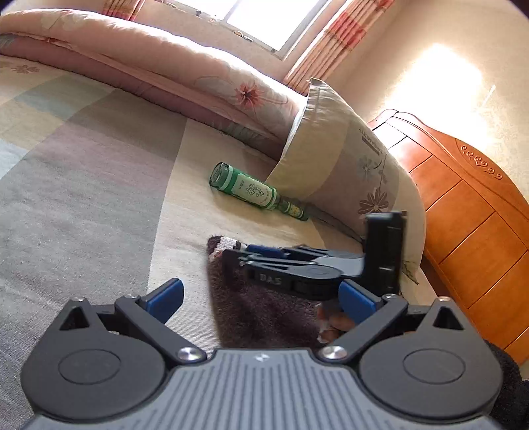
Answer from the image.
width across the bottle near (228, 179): 5 cm
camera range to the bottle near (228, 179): 43 cm
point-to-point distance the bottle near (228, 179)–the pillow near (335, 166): 26 cm
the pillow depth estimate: 55 cm
